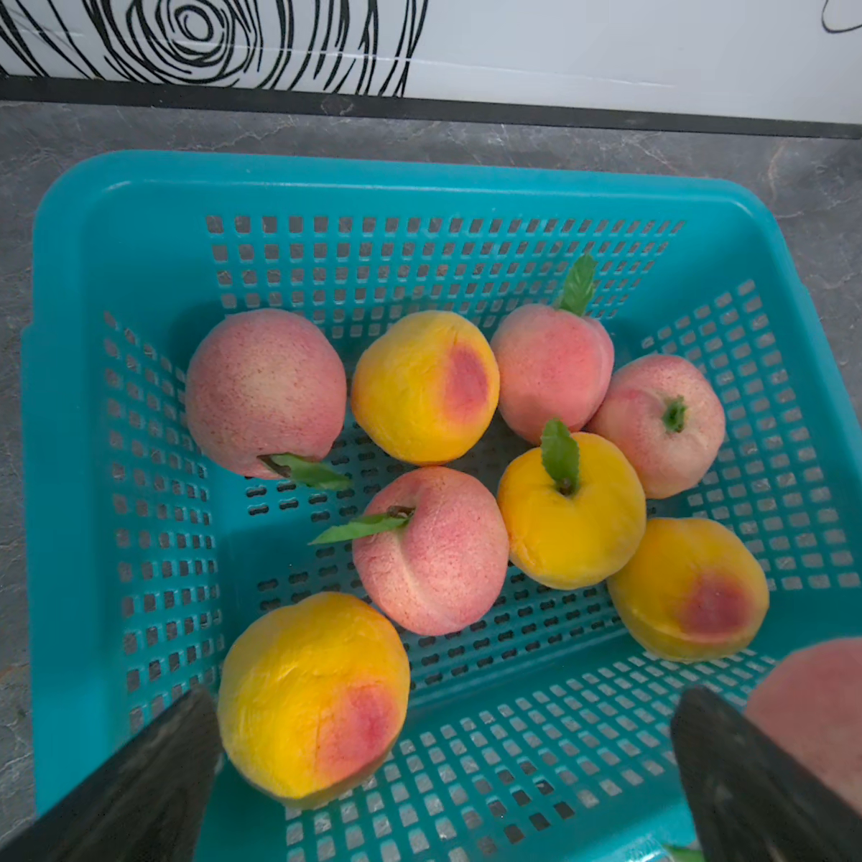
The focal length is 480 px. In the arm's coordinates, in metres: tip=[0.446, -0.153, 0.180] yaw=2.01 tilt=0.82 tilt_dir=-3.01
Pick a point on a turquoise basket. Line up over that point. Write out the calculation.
Turquoise basket: at (531, 767)
Spot straight below the gripper: (362, 653)
Gap right in the picture ≈ 0.074 m
Gap up in the picture ≈ -0.044 m
Picture right, in the arm's axes = (cos(yaw), sin(yaw)) = (cos(2.01), sin(2.01)) = (-0.425, 0.905)
Picture up, in the arm's axes = (-sin(yaw), cos(yaw)) = (-0.905, -0.425)
Move = gap right · picture right + gap up · picture up = 0.074 · (-0.425, 0.905) + (-0.044) · (-0.905, -0.425) = (0.008, 0.086) m
Target = tip + move = (0.446, -0.153) + (0.008, 0.086) = (0.454, -0.067) m
Distance to move = √(0.008² + 0.086²) = 0.086 m
Lined up already (within 0.02 m)? 0.086 ≥ 0.02, so no
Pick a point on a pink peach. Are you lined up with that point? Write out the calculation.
Pink peach: at (269, 378)
Spot straight below the gripper: (362, 653)
Gap right in the picture ≈ -0.045 m
Gap up in the picture ≈ 0.100 m
Picture right, in the arm's axes = (cos(yaw), sin(yaw)) = (cos(2.01), sin(2.01)) = (-0.425, 0.905)
Picture up, in the arm's axes = (-sin(yaw), cos(yaw)) = (-0.905, -0.425)
Move = gap right · picture right + gap up · picture up = -0.045 · (-0.425, 0.905) + 0.100 · (-0.905, -0.425) = (-0.071, -0.083) m
Target = tip + move = (0.446, -0.153) + (-0.071, -0.083) = (0.375, -0.236) m
Distance to move = √((-0.071)² + (-0.083)²) = 0.109 m
Lined up (within 0.02 m)? 0.109 ≥ 0.02, so no
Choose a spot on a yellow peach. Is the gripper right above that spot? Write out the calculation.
Yellow peach: at (427, 378)
Spot straight below the gripper: (362, 653)
Gap right in the picture ≈ 0.022 m
Gap up in the picture ≈ 0.109 m
Picture right, in the arm's axes = (cos(yaw), sin(yaw)) = (cos(2.01), sin(2.01)) = (-0.425, 0.905)
Picture up, in the arm's axes = (-sin(yaw), cos(yaw)) = (-0.905, -0.425)
Move = gap right · picture right + gap up · picture up = 0.022 · (-0.425, 0.905) + 0.109 · (-0.905, -0.425) = (-0.108, -0.026) m
Target = tip + move = (0.446, -0.153) + (-0.108, -0.026) = (0.338, -0.179) m
Distance to move = √((-0.108)² + (-0.026)²) = 0.111 m
Lined up (within 0.02 m)? 0.111 ≥ 0.02, so no
